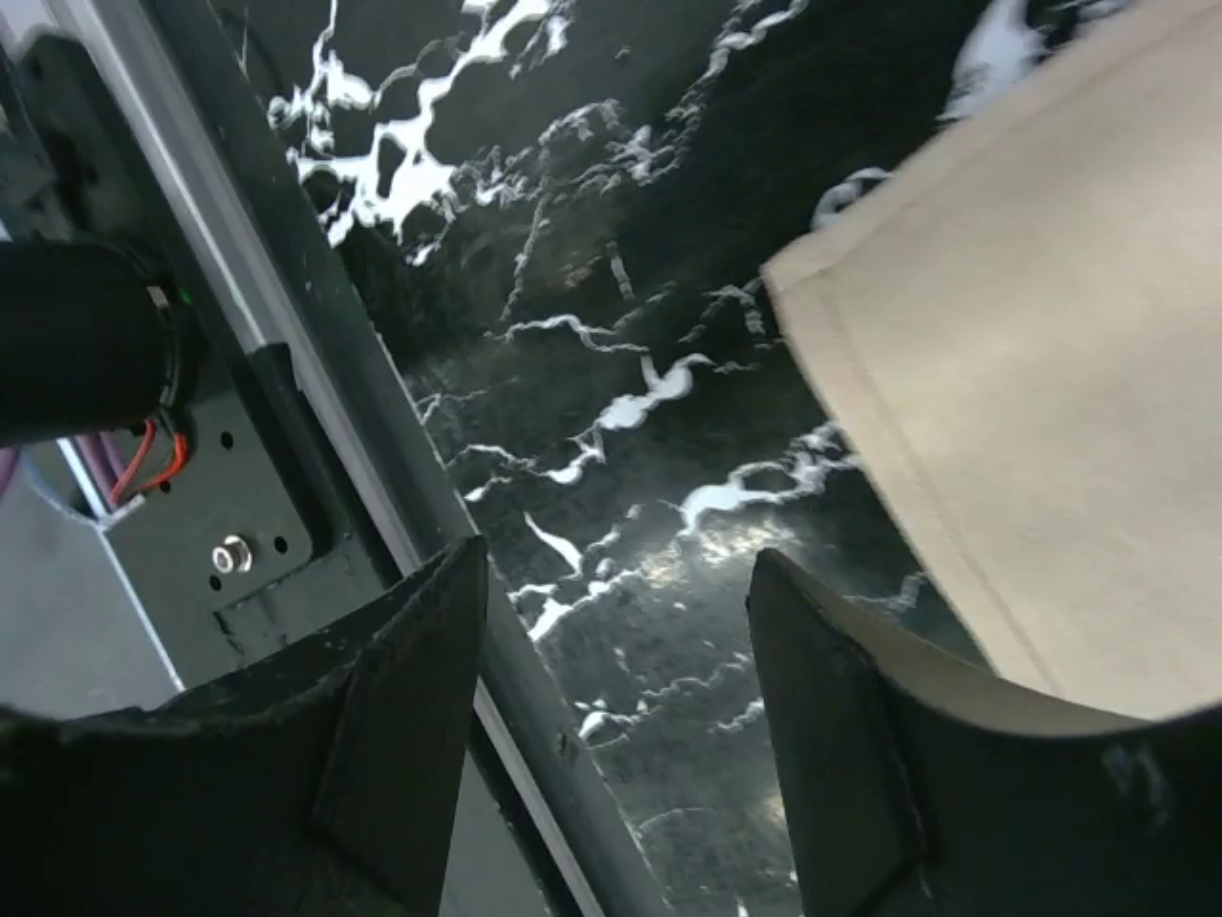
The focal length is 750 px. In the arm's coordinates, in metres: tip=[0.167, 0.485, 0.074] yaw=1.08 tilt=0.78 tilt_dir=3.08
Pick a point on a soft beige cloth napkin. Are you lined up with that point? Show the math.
Soft beige cloth napkin: pixel (1003, 323)
Where the gripper would land, going straight down: (696, 502)
Gap right in the picture ≈ 0.073 m
Gap up in the picture ≈ 0.047 m
Picture right, in the arm's axes = (cos(yaw), sin(yaw)) = (cos(1.08), sin(1.08)) = (0.471, 0.882)
Picture up, in the arm's axes = (-sin(yaw), cos(yaw)) = (-0.882, 0.471)
Move = gap right × picture right + gap up × picture up = 0.073 × (0.471, 0.882) + 0.047 × (-0.882, 0.471) = (-0.007, 0.087) m
Goal = tip + move = (0.167, 0.485) + (-0.007, 0.087) = (0.160, 0.572) m
Length of the move = √((-0.007)² + 0.087²) = 0.087 m
Lined up (within 0.02 m)? 0.087 ≥ 0.02, so no
